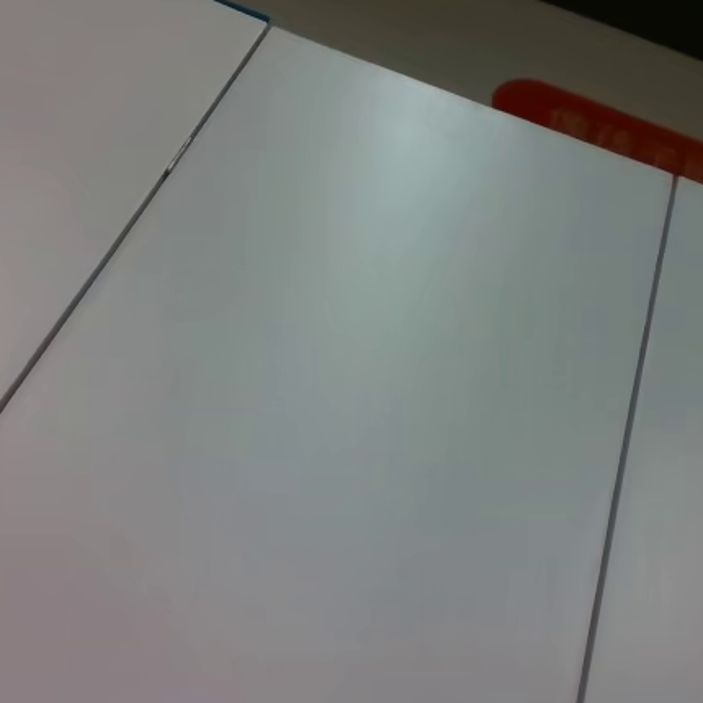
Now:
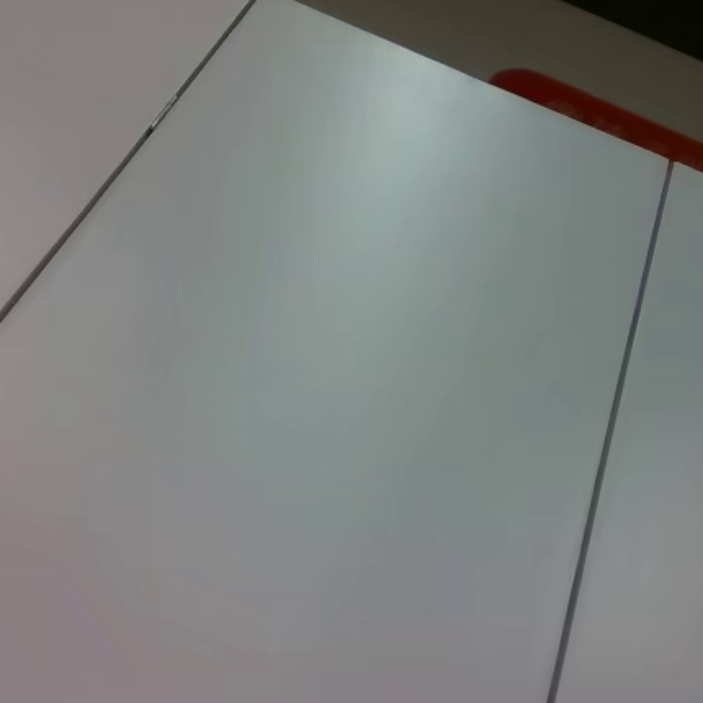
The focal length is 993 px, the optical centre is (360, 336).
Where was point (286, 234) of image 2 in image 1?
[302, 268]
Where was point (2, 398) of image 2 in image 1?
[37, 442]
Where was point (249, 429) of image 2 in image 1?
[274, 461]
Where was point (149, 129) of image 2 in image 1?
[166, 172]
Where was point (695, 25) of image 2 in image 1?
[697, 27]
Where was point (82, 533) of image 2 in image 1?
[119, 570]
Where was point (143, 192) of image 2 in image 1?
[162, 233]
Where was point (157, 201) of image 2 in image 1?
[177, 242]
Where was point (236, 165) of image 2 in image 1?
[251, 203]
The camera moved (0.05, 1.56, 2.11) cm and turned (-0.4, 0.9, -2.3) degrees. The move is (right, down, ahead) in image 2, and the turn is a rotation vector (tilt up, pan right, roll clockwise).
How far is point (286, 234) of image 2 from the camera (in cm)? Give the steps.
In image 1: (302, 268)
Lens distortion: small
With the camera's turn undone = (302, 268) rotated by (0.4, -0.9, 2.3) degrees = (289, 258)
Shift in y = 258 - 234 = 24 px
Pixels from centre = 258 - 336 = -78 px
Depth = (focal length × move down - pixels from centre × move ahead) / shift = (993 × 1.56 - (-78) × 2.11) / 24 = (1549.08 - (-164.58)) / 24 = 1713.66 / 24 = 71.4 cm
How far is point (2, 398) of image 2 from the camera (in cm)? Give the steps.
In image 1: (37, 442)
Lens distortion: small
With the camera's turn undone = (37, 442) rotated by (0.4, -0.9, 2.3) degrees = (16, 422)
Shift in y = 422 - 398 = 24 px
Pixels from centre = 422 - 336 = 86 px
Depth = (focal length × move down - pixels from centre × move ahead) / shift = (993 × 1.56 - 86 × 2.11) / 24 = (1549.08 - 181.46) / 24 = 1367.62 / 24 = 57.0 cm
